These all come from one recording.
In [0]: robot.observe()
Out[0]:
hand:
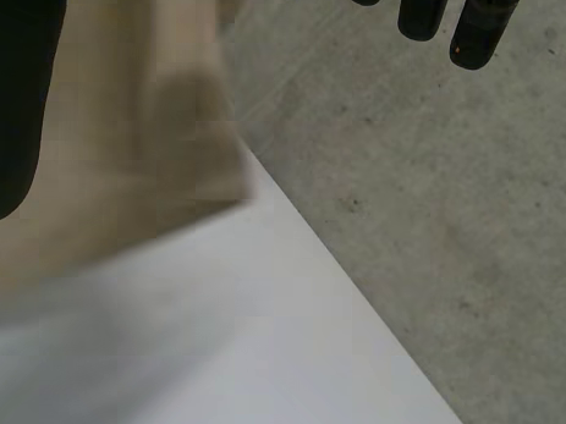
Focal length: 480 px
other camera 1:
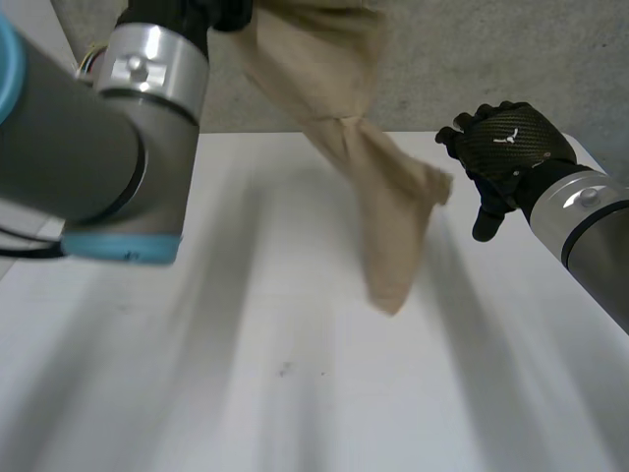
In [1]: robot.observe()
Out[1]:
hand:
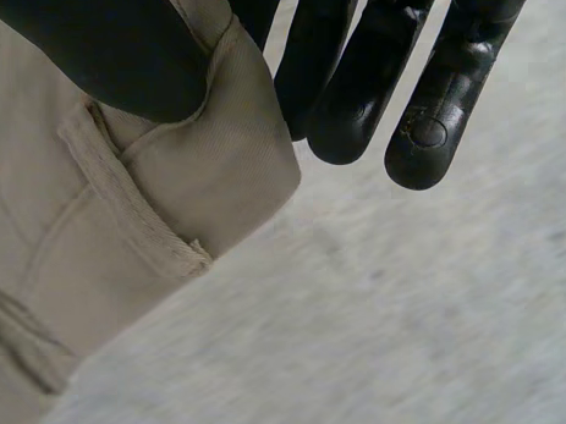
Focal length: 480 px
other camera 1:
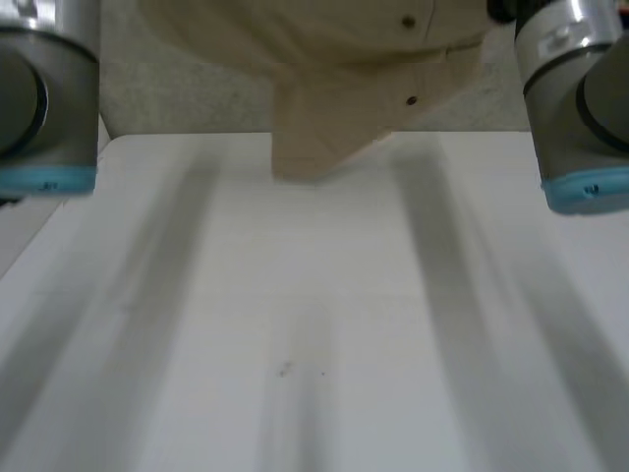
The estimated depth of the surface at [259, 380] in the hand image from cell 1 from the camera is 56.9 centimetres.
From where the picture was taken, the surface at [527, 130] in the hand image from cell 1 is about 66.5 centimetres away.
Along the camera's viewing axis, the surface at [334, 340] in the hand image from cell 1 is 58.7 centimetres out.
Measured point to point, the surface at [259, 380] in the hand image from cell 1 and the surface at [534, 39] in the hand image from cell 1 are 60.7 centimetres apart.
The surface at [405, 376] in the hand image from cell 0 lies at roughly 64.9 centimetres from the camera.
